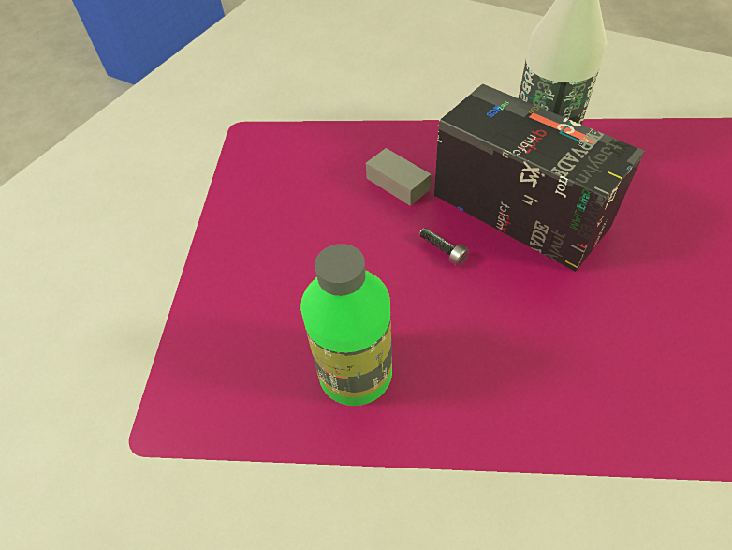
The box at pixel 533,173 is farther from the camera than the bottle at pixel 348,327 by 10.5 cm.
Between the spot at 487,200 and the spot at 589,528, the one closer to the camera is the spot at 589,528.
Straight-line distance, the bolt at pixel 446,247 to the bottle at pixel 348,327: 18.3 cm.
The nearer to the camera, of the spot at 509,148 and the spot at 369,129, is the spot at 509,148.
